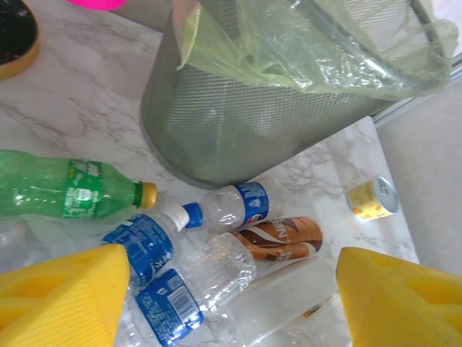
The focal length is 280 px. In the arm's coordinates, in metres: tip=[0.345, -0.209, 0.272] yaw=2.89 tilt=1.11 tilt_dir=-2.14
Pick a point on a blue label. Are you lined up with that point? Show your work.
Blue label: at (170, 306)
Spot straight below the gripper: (102, 302)
Offset right in the picture ≈ 0.050 m
Offset up in the picture ≈ -0.005 m
Picture right, in the arm's axes = (cos(yaw), sin(yaw)) = (cos(2.89), sin(2.89)) = (-0.969, 0.249)
Picture up, in the arm's axes = (-sin(yaw), cos(yaw)) = (-0.249, -0.969)
Move = offset right × picture right + offset up × picture up = 0.050 × (-0.969, 0.249) + (-0.005) × (-0.249, -0.969) = (-0.047, 0.017) m
New position = tip + move = (0.345, -0.209) + (-0.047, 0.017) = (0.298, -0.192) m
Length of the move = √((-0.047)² + 0.017²) = 0.050 m
Lined up (within 0.02 m)? 0.050 ≥ 0.02, so no
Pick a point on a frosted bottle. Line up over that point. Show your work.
Frosted bottle: at (289, 296)
Spot straight below the gripper: (102, 302)
Offset right in the picture ≈ 0.208 m
Offset up in the picture ≈ 0.013 m
Picture right, in the arm's axes = (cos(yaw), sin(yaw)) = (cos(2.89), sin(2.89)) = (-0.969, 0.249)
Picture up, in the arm's axes = (-sin(yaw), cos(yaw)) = (-0.249, -0.969)
Move = offset right × picture right + offset up × picture up = 0.208 × (-0.969, 0.249) + 0.013 × (-0.249, -0.969) = (-0.205, 0.039) m
New position = tip + move = (0.345, -0.209) + (-0.205, 0.039) = (0.140, -0.170) m
Length of the move = √((-0.205)² + 0.039²) = 0.209 m
Lined up before the move (within 0.02 m)? 0.209 ≥ 0.02, so no
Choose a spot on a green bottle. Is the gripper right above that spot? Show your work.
Green bottle: at (65, 191)
Spot straight below the gripper: (102, 302)
Offset right in the picture ≈ -0.062 m
Offset up in the picture ≈ 0.087 m
Picture right, in the arm's axes = (cos(yaw), sin(yaw)) = (cos(2.89), sin(2.89)) = (-0.969, 0.249)
Picture up, in the arm's axes = (-sin(yaw), cos(yaw)) = (-0.249, -0.969)
Move = offset right × picture right + offset up × picture up = -0.062 × (-0.969, 0.249) + 0.087 × (-0.249, -0.969) = (0.038, -0.100) m
New position = tip + move = (0.345, -0.209) + (0.038, -0.100) = (0.383, -0.309) m
Length of the move = √(0.038² + (-0.100)²) = 0.107 m
Lined up (within 0.02 m)? 0.107 ≥ 0.02, so no
